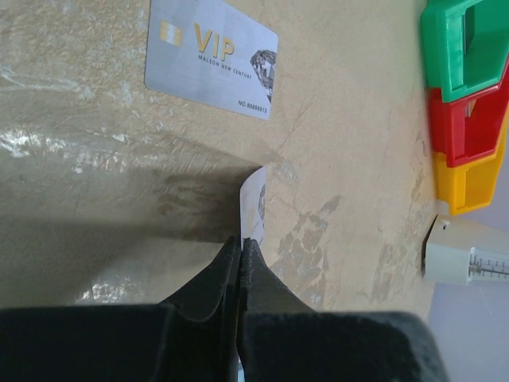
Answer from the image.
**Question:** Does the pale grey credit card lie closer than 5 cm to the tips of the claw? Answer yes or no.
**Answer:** no

